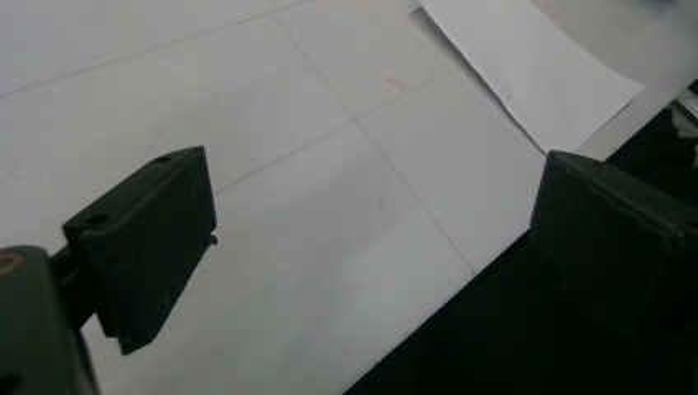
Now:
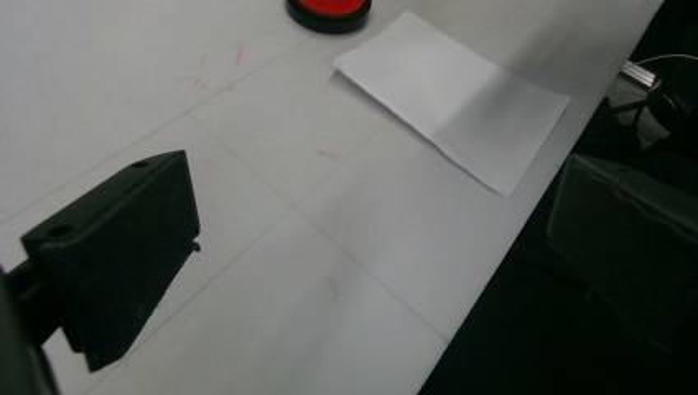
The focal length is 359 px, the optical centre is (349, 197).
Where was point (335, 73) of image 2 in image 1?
[416, 10]
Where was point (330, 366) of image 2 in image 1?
[364, 264]
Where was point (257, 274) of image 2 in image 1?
[312, 169]
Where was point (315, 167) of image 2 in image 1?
[381, 90]
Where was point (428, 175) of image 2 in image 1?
[486, 124]
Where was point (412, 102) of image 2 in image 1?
[484, 55]
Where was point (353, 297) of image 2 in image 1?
[396, 212]
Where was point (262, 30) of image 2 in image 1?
out of view
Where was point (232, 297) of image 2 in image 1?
[287, 183]
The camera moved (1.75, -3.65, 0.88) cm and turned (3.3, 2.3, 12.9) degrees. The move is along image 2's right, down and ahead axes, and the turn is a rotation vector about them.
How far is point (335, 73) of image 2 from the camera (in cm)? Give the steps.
Match in image 1: (416, 10)
Lens distortion: small
Corrected for the turn = (416, 10) rotated by (-3.3, -2.3, -12.9) degrees = (360, 28)
Shift in y = 28 - 73 = -45 px
Pixels from centre = 28 - 197 = -169 px
Depth = (focal length × move down - pixels from centre × move ahead) / shift = (359 × (-3.65) - (-169) × 0.88) / (-45) = (-1310.35 - (-148.72)) / (-45) = -1161.63 / (-45) = 25.8 cm
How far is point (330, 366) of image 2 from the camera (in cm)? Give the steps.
Match in image 1: (364, 264)
Lens distortion: small
Corrected for the turn = (364, 264) rotated by (-3.3, -2.3, -12.9) degrees = (367, 282)
Shift in y = 282 - 366 = -84 px
Pixels from centre = 282 - 197 = 85 px
Depth = (focal length × move down - pixels from centre × move ahead) / shift = (359 × (-3.65) - 85 × 0.88) / (-84) = (-1310.35 - 74.8) / (-84) = -1385.15 / (-84) = 16.5 cm
